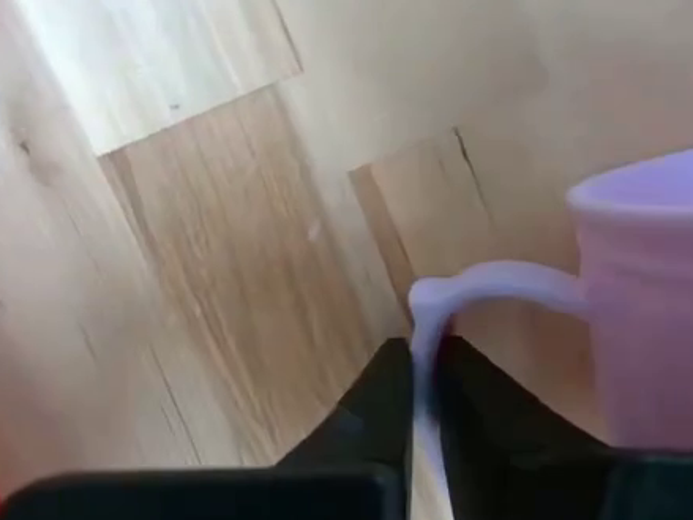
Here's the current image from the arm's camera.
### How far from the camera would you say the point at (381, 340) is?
Estimated at 10.1 cm.

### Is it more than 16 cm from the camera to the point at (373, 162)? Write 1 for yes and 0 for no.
0

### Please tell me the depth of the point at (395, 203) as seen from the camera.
Somewhere near 9.7 cm.

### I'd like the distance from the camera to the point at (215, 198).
About 9.6 cm from the camera.

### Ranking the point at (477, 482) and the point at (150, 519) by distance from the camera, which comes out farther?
The point at (477, 482) is further.

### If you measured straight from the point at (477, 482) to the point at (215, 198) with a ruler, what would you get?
~6.5 cm

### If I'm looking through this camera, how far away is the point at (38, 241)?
Looks like 9.6 cm.

